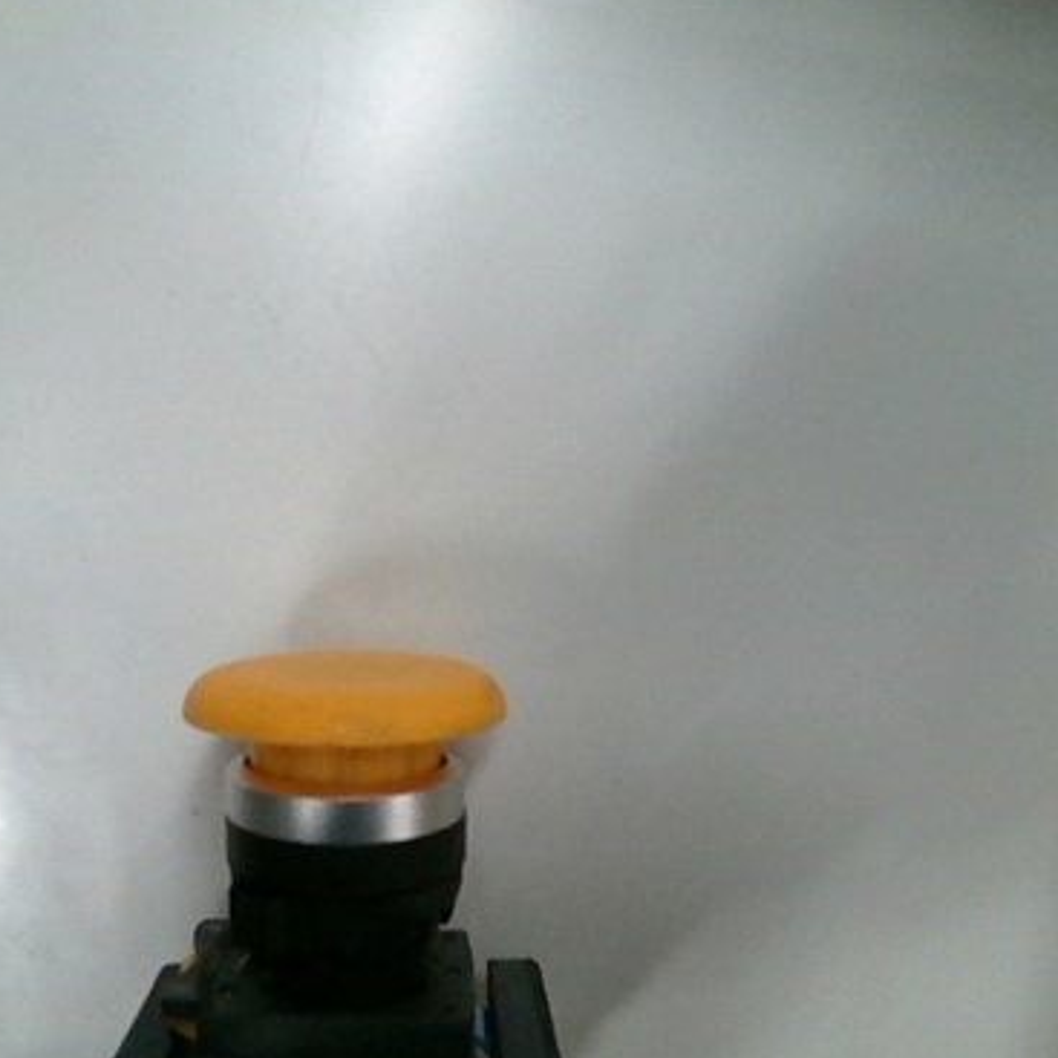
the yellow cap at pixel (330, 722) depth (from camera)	5.1 inches
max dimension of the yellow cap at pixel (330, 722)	1.5 inches
